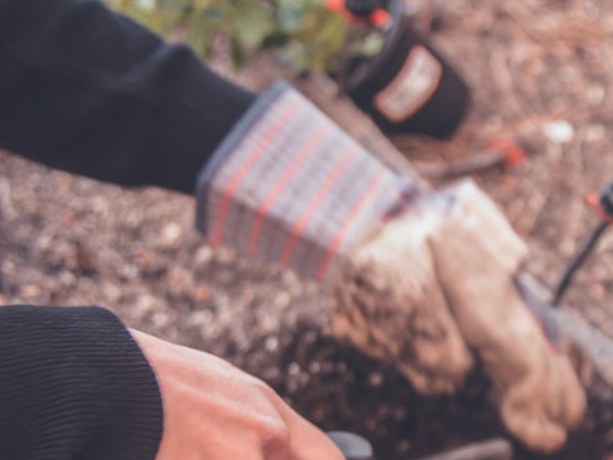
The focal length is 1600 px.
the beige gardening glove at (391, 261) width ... 10.1 centimetres.
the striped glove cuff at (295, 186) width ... 10.6 centimetres.
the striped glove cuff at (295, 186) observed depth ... 81.6 centimetres.
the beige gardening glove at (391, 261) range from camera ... 80.8 centimetres.
